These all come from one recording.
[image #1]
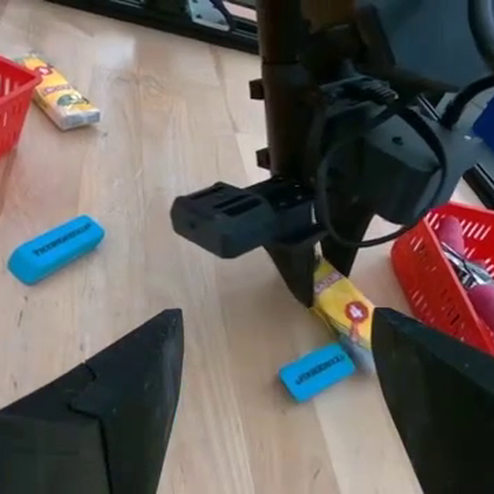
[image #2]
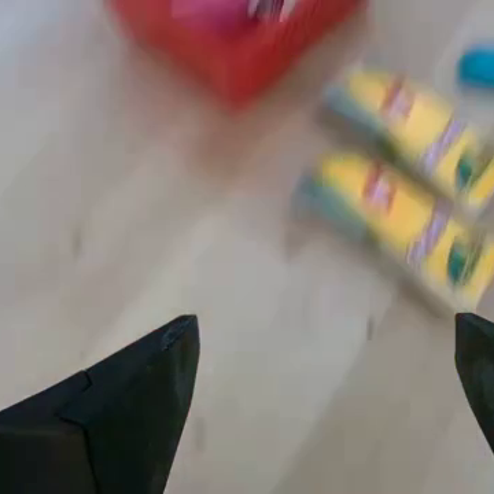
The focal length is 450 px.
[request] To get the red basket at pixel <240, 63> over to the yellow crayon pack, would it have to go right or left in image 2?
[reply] right
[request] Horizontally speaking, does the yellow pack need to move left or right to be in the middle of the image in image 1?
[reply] right
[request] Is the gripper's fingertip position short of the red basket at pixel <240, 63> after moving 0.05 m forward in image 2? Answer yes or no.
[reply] yes
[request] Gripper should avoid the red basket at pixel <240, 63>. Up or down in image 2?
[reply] down
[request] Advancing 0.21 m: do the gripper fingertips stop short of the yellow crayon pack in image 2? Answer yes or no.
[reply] no
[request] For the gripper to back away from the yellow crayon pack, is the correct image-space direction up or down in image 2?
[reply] down
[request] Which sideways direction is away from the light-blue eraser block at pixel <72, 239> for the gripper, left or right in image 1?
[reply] right
